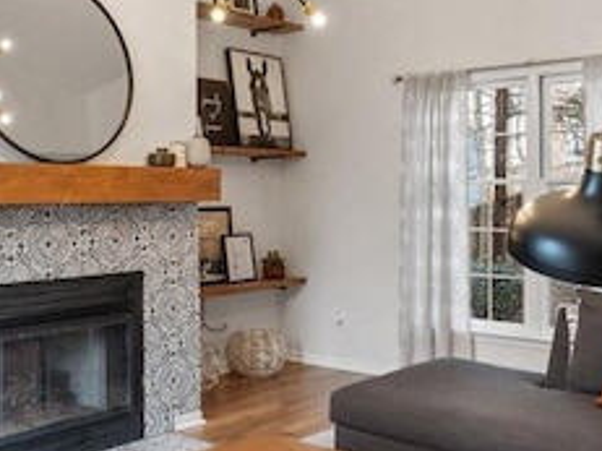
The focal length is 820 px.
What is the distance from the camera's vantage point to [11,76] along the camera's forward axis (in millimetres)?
3617

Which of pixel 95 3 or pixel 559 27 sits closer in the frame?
pixel 95 3

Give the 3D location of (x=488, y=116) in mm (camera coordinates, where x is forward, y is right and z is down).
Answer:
(5407, 1207, -713)

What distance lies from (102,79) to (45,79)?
1.11ft

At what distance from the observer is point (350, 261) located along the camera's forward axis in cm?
597

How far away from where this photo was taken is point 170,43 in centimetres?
442

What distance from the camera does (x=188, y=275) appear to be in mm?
4514

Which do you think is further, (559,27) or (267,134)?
(267,134)

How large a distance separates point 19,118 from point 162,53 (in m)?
1.01

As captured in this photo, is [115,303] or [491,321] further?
[491,321]

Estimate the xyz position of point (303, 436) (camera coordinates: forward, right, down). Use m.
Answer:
(4.34, 0.00, 1.11)

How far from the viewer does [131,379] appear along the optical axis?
4.15 m

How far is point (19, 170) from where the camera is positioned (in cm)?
345

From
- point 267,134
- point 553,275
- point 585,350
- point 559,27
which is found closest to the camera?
point 553,275

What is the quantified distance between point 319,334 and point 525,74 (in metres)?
2.37

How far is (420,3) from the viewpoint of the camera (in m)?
5.60

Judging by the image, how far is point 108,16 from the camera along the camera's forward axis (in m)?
4.05

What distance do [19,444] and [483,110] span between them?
350 centimetres

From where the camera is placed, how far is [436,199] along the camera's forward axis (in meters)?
5.45

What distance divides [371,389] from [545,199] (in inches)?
104

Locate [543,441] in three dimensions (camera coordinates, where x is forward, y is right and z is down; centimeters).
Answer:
(302, 86, 78)

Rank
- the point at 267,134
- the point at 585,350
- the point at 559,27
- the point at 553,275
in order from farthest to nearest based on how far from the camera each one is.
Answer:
1. the point at 267,134
2. the point at 559,27
3. the point at 585,350
4. the point at 553,275

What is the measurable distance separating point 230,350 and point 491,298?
1792 mm
